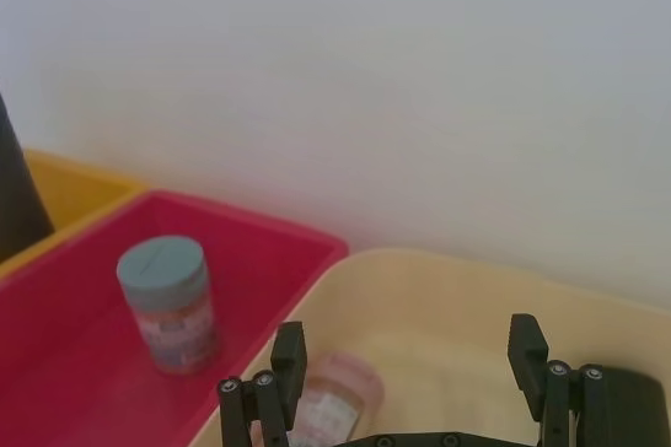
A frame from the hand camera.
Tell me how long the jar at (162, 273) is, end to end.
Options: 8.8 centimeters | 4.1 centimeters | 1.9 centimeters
8.8 centimeters
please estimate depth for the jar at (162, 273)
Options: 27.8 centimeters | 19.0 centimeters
27.8 centimeters
